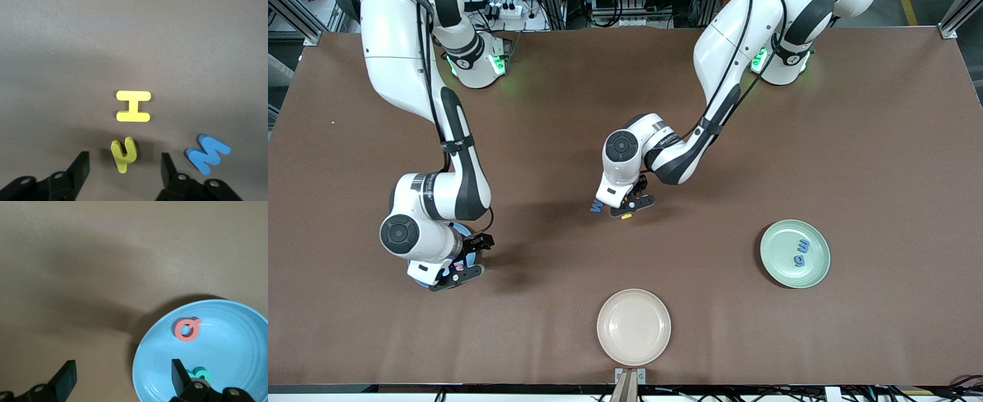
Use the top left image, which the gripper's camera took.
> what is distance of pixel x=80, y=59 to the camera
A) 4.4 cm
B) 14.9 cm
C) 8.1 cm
B
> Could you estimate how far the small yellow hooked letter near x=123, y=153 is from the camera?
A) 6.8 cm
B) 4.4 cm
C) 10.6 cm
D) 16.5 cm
D
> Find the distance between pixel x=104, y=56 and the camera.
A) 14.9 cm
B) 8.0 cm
A
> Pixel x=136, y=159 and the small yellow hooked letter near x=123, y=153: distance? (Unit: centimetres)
1.6 cm
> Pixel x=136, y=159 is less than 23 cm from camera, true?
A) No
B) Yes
B
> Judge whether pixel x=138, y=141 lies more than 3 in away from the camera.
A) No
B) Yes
B
